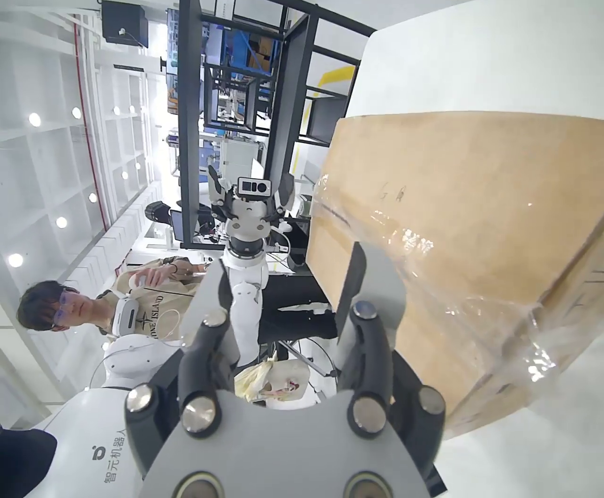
Operator: If I'm looking through this camera, how far away is point (282, 106), in m?
Robot: 0.931
Operator: In this picture, how far from the camera is the taped box located at (472, 211), in m?
Robot: 0.152
Operator: Checking: how far is point (455, 138) from the taped box located at (472, 211), in m?
Robot: 0.057
Operator: Point (426, 61): less than 0.9 m from camera? (yes/no)
Robot: Yes
